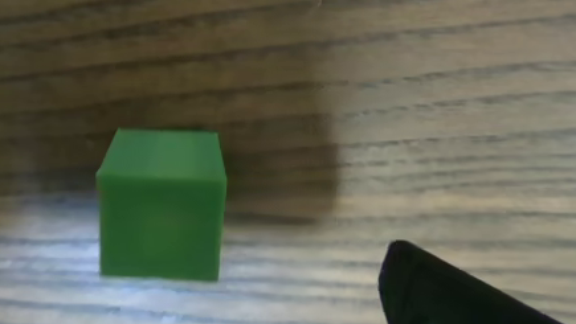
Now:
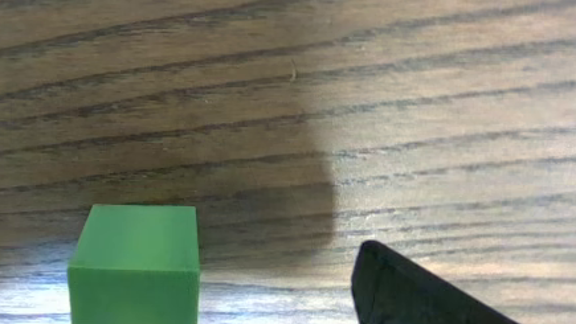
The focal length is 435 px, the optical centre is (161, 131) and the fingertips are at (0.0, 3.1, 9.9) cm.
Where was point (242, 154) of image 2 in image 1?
[266, 81]
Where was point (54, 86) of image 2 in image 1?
[81, 8]
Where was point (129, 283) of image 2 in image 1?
[157, 190]
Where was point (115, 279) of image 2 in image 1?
[144, 186]
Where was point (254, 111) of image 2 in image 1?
[280, 37]
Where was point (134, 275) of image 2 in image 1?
[162, 183]
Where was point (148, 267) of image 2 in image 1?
[177, 176]
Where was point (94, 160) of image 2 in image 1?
[118, 85]
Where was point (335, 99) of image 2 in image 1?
[359, 27]
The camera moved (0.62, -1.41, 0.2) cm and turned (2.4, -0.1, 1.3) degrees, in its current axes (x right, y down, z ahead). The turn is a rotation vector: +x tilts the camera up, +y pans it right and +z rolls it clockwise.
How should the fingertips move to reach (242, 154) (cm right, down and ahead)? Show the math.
In image 1: (266, 81)
Lens distortion: small
With the camera's turn undone = (266, 81) rotated by (-2.4, 0.1, -1.3) degrees = (265, 97)
Disparity in y = 97 - 154 = -57 px
Pixels from centre = 97 - 131 = -34 px
Depth = (focal length * move down - pixels from centre * move ahead) / disparity = (435 * (-1.41) - (-34) * 0.2) / (-57) = (-613.35 - (-6.8)) / (-57) = -606.55 / (-57) = 10.6 cm
Right of the camera = (x - centre x) * depth / focal length = (242 - 161) * 10.6 / 435 = 2.0 cm
Down from the camera = (y - centre y) * depth / focal length = (154 - 131) * 10.6 / 435 = 0.6 cm
From the fingertips = (right, down, depth) - fingertips = (2.0, 0.6, 10.6) - (0.0, 3.1, 9.9) = (2.0, -2.5, 0.7) cm
Between the fingers? no
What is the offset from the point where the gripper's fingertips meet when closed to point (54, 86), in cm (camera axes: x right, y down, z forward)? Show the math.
In image 1: (81, 8)
Lens distortion: small
With the camera's turn undone = (81, 8) rotated by (-2.4, 0.1, -1.3) degrees = (80, 29)
Disparity in y = 29 - 86 = -57 px
Pixels from centre = 29 - 131 = -102 px
Depth = (focal length * move down - pixels from centre * move ahead) / disparity = (435 * (-1.41) - (-102) * 0.2) / (-57) = (-613.35 - (-20.4)) / (-57) = -592.95 / (-57) = 10.4 cm
Right of the camera = (x - centre x) * depth / focal length = (54 - 161) * 10.4 / 435 = -2.6 cm
Down from the camera = (y - centre y) * depth / focal length = (86 - 131) * 10.4 / 435 = -1.1 cm
From the fingertips = (right, down, depth) - fingertips = (-2.6, -1.1, 10.4) - (0.0, 3.1, 9.9) = (-2.6, -4.2, 0.5) cm
Between the fingers? no
